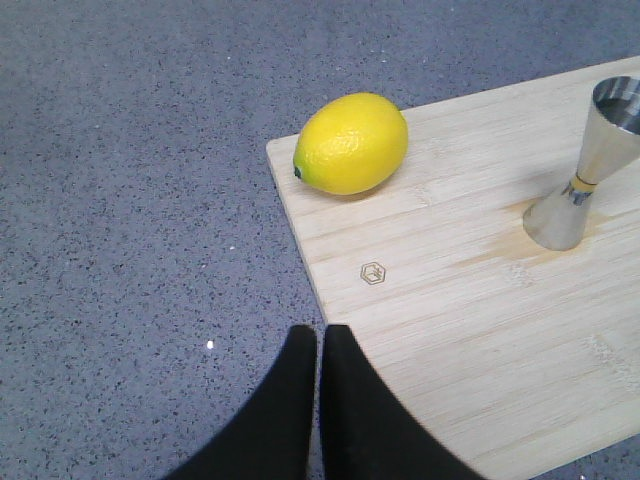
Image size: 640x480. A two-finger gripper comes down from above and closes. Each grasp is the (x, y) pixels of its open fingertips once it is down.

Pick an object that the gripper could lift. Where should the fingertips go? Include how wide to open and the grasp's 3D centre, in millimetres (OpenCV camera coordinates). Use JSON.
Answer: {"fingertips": [[285, 157], [414, 151]], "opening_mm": 90, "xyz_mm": [21, -46, 342]}

